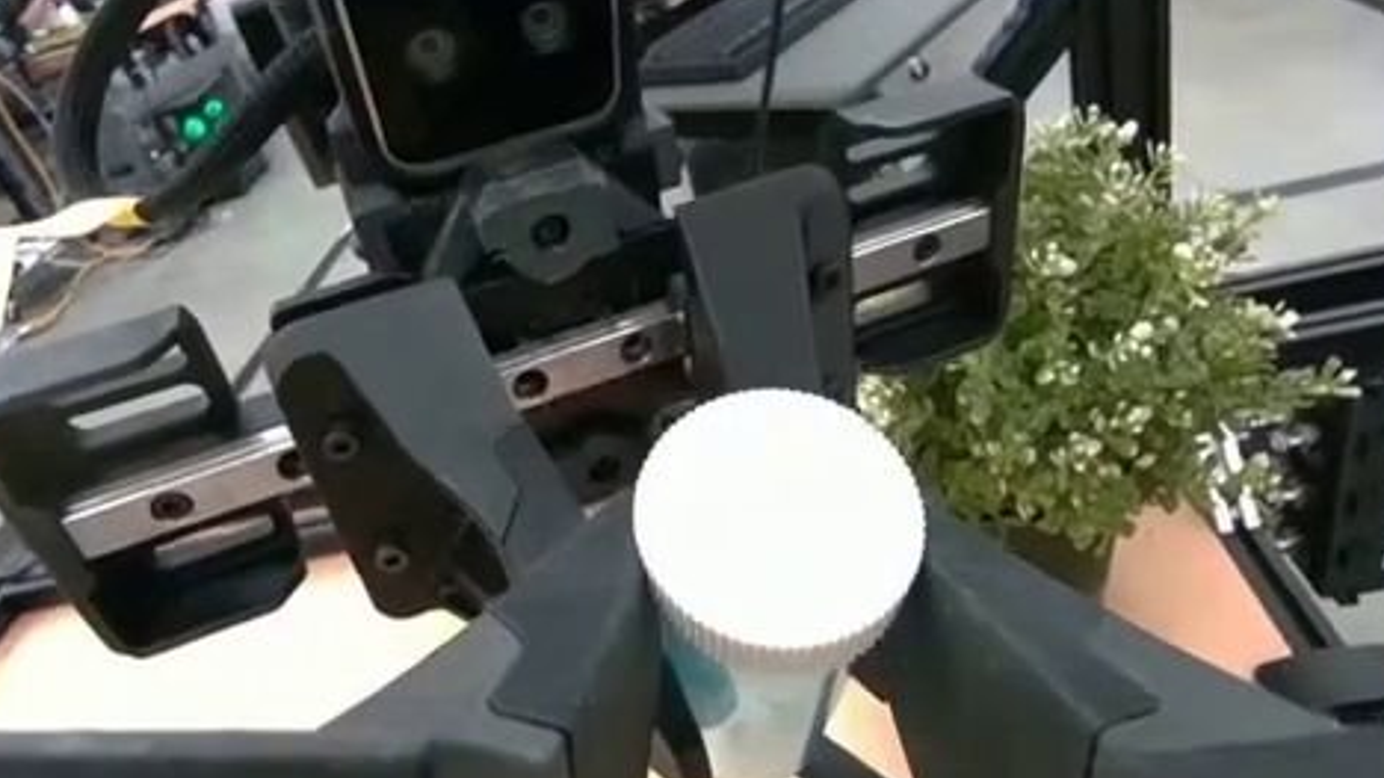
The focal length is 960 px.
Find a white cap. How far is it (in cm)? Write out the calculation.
Pixel: (779, 522)
Edges: (634, 530), (924, 530)
Apparent span = 924 − 634 = 290 px
True span ≈ 2.8 cm
Distance from the camera = focal length × true span / apparent span = 960 × 2.8 / 290 = 9.3 cm
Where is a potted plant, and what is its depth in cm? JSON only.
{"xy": [1057, 427], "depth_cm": 31.2}
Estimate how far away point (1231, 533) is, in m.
0.441
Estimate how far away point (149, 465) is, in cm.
15.7
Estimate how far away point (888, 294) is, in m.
0.196
